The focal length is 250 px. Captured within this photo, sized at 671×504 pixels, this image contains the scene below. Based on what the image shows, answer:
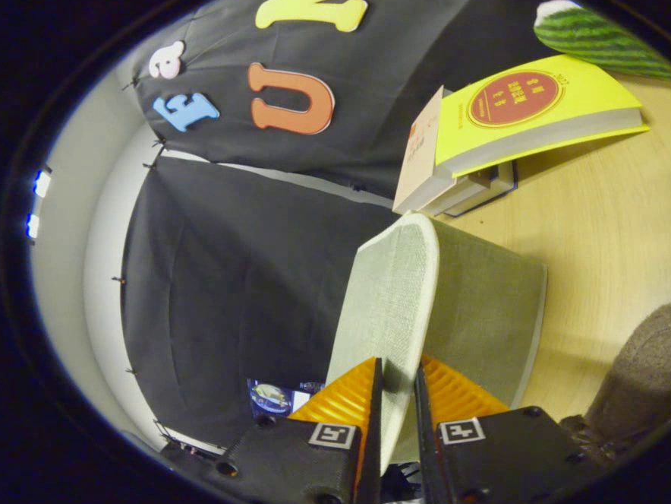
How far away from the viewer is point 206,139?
0.90 m

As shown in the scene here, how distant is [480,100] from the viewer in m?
0.22

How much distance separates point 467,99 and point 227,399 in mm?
1526

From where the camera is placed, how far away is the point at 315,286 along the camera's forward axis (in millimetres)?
1045

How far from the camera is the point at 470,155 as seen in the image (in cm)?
22.4

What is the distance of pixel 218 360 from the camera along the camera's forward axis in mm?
960

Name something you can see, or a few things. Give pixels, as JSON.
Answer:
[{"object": "brown felt shoe", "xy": [647, 368]}, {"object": "wooden table", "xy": [642, 220]}]

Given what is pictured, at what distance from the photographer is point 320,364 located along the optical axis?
1022mm

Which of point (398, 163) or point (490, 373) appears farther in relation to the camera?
point (398, 163)

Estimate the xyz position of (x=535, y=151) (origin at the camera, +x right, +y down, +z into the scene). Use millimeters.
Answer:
(199, -125, 168)

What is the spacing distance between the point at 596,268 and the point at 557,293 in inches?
2.09

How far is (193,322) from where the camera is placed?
96.1cm

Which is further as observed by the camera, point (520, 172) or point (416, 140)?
point (416, 140)

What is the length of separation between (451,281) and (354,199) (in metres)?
0.99

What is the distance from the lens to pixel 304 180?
1079 mm

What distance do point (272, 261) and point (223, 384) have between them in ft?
2.53

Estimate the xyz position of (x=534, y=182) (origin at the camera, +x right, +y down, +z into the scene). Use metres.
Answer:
(0.254, -0.110, 0.229)

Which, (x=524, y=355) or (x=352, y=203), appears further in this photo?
(x=352, y=203)
